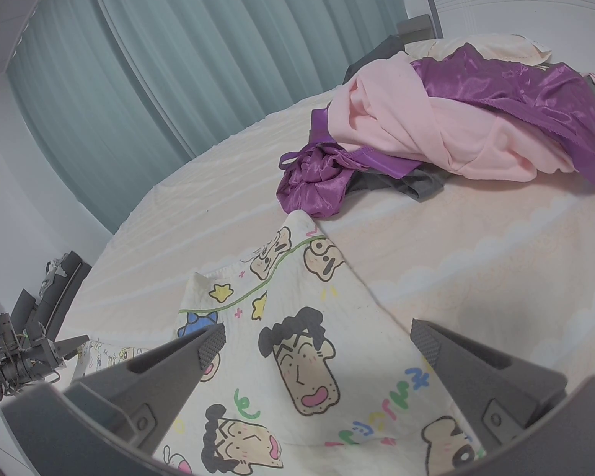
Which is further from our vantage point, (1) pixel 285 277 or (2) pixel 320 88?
(2) pixel 320 88

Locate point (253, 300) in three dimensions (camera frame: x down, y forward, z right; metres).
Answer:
(0.049, 0.152, -0.035)

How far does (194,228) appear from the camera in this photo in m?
0.317

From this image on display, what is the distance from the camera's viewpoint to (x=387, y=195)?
6.67 inches

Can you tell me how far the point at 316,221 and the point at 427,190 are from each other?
0.333 ft

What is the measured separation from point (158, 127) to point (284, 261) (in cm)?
158.6

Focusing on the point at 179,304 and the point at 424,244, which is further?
the point at 179,304

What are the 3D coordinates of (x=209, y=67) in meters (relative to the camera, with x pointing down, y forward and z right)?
(-1.024, 0.910, -0.560)

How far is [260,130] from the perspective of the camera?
669 mm

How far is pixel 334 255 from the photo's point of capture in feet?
0.468

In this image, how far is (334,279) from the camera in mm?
129

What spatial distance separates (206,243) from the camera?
261 millimetres

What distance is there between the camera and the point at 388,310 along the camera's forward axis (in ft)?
0.348

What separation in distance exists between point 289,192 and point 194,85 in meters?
1.349

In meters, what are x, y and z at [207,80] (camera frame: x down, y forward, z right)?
(-0.965, 0.965, -0.578)

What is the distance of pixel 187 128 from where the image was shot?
3.812 ft

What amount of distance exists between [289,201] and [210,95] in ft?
4.321

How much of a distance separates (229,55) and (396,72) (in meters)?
1.302

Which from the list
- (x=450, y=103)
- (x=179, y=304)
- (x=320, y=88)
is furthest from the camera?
(x=320, y=88)

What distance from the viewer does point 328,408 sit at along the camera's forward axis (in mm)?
80

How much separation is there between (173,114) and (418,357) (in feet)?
5.299

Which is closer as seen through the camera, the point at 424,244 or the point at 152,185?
the point at 424,244

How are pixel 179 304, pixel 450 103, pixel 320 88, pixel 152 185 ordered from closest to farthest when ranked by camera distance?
pixel 450 103 → pixel 179 304 → pixel 320 88 → pixel 152 185
